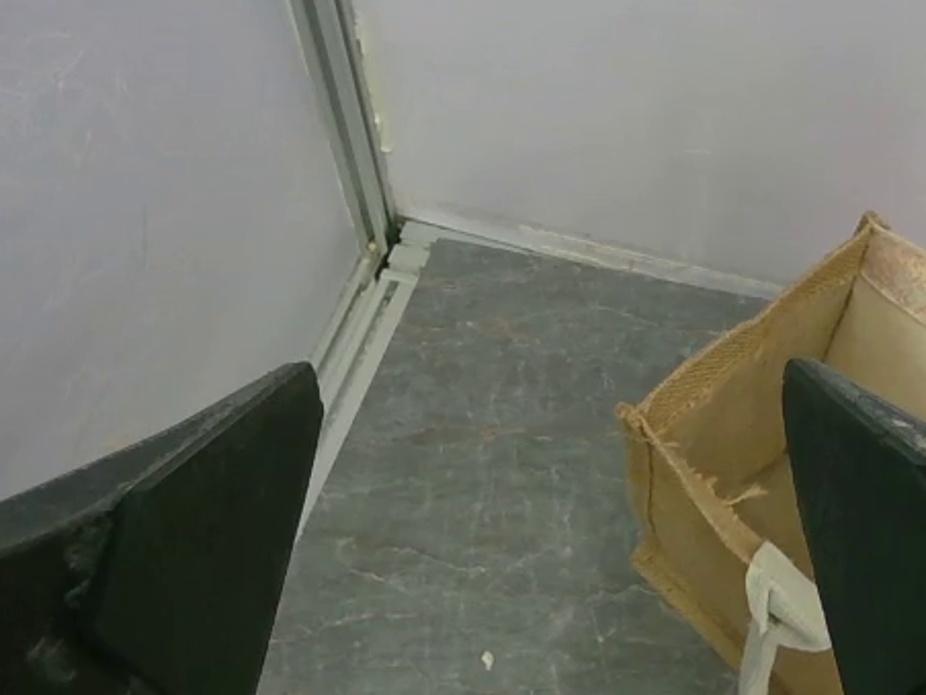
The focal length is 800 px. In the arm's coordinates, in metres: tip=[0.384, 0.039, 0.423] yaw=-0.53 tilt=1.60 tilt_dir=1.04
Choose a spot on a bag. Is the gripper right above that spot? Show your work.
Bag: at (732, 417)
Going straight down, the gripper lands: below the picture
Gap right in the picture: about 0.092 m
Gap up in the picture: about 0.130 m
Picture right, in the arm's axes = (cos(yaw), sin(yaw)) = (cos(-0.53), sin(-0.53)) = (0.863, -0.506)
Picture up, in the arm's axes = (-sin(yaw), cos(yaw)) = (0.506, 0.863)
Move = gap right * picture right + gap up * picture up = 0.092 * (0.863, -0.506) + 0.130 * (0.506, 0.863) = (0.145, 0.066) m
Target = tip + move = (0.384, 0.039) + (0.145, 0.066) = (0.529, 0.105) m
Length of the move = sqrt(0.145^2 + 0.066^2) = 0.159 m
Lined up (within 0.02 m)? 0.159 >= 0.02, so no
